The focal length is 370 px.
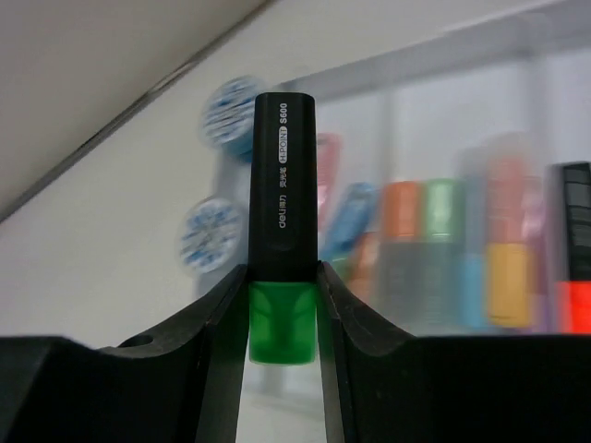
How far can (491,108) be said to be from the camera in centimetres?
25.8

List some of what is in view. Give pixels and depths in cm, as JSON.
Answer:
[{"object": "green highlighter", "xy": [282, 176], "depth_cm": 14.7}]

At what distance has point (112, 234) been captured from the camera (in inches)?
18.48

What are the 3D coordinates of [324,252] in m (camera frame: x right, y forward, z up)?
(0.021, 0.283, -0.022)

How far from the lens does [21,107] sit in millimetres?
507

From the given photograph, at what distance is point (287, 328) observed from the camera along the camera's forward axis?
0.437ft

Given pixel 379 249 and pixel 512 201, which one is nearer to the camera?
pixel 512 201

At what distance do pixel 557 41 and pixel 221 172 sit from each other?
0.304 m

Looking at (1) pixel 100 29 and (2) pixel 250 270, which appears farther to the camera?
(1) pixel 100 29

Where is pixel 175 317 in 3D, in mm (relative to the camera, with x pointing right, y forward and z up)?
(-30, 91, -23)

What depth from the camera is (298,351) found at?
13.3cm

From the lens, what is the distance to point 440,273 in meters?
0.234

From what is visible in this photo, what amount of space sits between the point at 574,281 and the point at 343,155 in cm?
18.5

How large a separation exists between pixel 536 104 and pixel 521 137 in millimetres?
25

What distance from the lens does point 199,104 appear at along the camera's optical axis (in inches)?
17.64

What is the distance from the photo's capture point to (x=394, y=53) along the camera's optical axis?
27.8 cm

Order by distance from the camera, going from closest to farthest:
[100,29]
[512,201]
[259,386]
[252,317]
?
1. [252,317]
2. [512,201]
3. [259,386]
4. [100,29]

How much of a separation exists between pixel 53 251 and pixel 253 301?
534 millimetres
